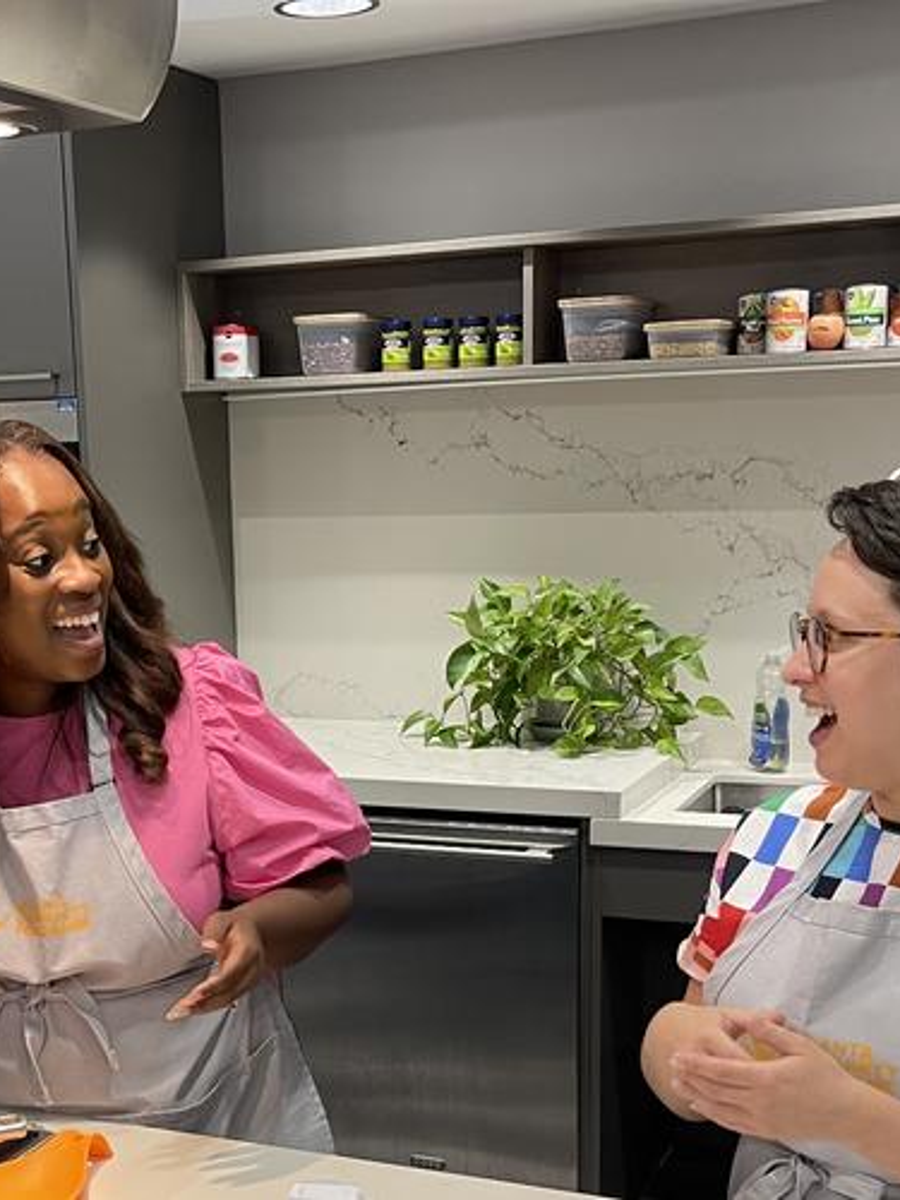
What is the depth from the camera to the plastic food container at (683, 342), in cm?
282.6
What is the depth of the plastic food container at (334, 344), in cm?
309.8
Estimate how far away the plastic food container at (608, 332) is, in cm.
287.9
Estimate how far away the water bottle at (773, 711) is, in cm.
297.3
